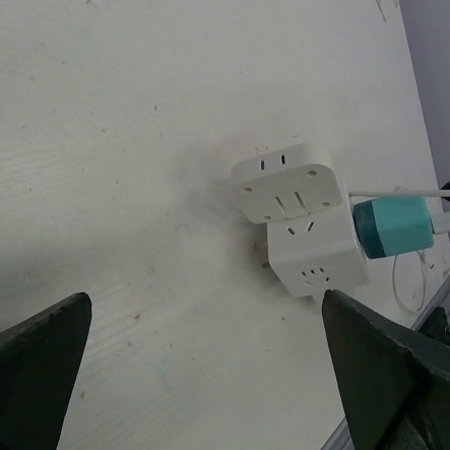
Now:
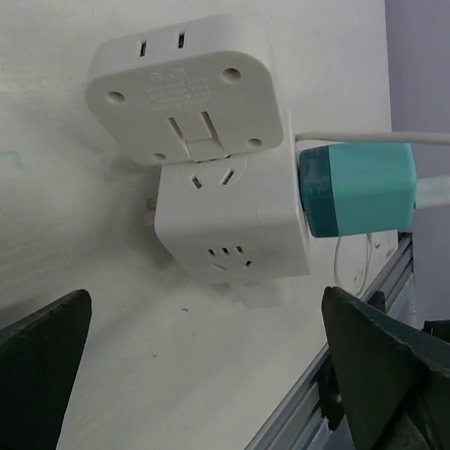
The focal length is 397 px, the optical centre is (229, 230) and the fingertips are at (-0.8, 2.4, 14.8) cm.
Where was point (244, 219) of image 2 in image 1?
[324, 250]
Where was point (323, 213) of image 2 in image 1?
[373, 243]
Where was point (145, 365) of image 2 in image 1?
[261, 356]
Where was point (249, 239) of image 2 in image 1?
[327, 263]
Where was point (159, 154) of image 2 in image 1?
[267, 217]
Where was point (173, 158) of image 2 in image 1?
[275, 218]
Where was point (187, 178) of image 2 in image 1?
[284, 229]
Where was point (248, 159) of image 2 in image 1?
[321, 214]
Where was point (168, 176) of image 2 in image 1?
[272, 228]
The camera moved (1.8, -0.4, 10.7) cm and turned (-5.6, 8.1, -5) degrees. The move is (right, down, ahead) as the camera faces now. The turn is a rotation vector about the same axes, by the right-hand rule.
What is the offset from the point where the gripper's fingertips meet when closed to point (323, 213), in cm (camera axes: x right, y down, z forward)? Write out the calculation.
Same point in image 1: (373, 243)
Lens distortion: small, but the parallax is too slight for a reliable depth
Depth: about 17.3 cm
Right of the camera = (x - centre x) * depth / focal length = (323 - 229) * 17.3 / 397 = 4.1 cm
Down from the camera = (y - centre y) * depth / focal length = (213 - 230) * 17.3 / 397 = -0.7 cm
From the fingertips = (right, down, depth) - fingertips = (4.1, -0.7, 17.3) - (-0.8, 2.4, 14.8) = (4.9, -3.1, 2.5) cm
Between the fingers? no
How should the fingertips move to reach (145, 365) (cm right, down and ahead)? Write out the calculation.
Same point in image 1: (261, 356)
Lens distortion: small
Without the rotation = (261, 356) rotated by (5.6, -8.1, 5) degrees = (196, 314)
Disparity in x = 196 - 145 = 51 px
Pixels from centre = 196 - 229 = -33 px
Depth = (focal length * move right - pixels from centre * move ahead) / disparity = (397 * 1.8 - (-33) * 10.7) / 51 = (714.6 - (-353.1)) / 51 = 1067.7 / 51 = 20.9 cm
Right of the camera = (x - centre x) * depth / focal length = (145 - 229) * 20.9 / 397 = -4.4 cm
Down from the camera = (y - centre y) * depth / focal length = (365 - 230) * 20.9 / 397 = 7.1 cm
From the fingertips = (right, down, depth) - fingertips = (-4.4, 7.1, 20.9) - (-0.8, 2.4, 14.8) = (-3.6, 4.7, 6.1) cm
Between the fingers? no
